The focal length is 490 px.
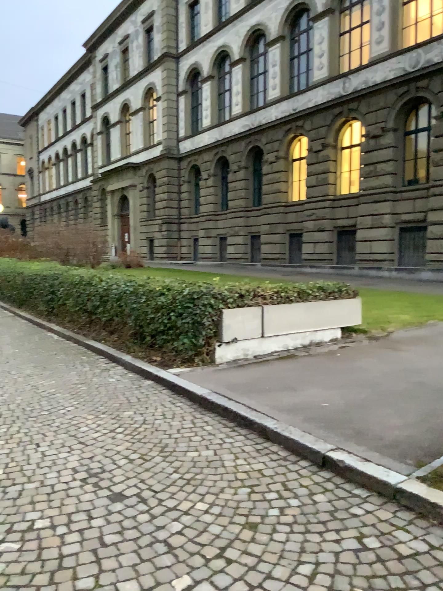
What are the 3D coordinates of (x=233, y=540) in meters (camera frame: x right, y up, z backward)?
(0.07, -1.33, -2.59)

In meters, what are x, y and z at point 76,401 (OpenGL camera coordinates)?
(-1.46, -1.14, -4.93)

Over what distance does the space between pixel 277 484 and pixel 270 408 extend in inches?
47.3

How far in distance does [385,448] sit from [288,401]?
1.21 m

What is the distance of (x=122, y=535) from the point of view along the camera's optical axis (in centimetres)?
263

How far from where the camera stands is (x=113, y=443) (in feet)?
12.8

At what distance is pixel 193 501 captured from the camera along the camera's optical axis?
2992 mm

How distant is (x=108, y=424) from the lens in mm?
4309

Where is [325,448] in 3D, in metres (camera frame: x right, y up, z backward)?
(0.76, -1.15, -3.55)

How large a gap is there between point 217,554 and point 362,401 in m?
2.43

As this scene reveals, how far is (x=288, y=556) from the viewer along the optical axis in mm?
2447

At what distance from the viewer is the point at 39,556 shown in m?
2.45

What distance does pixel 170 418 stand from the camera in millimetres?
4535

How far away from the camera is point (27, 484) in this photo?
10.5ft

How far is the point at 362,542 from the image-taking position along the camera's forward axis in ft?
8.40
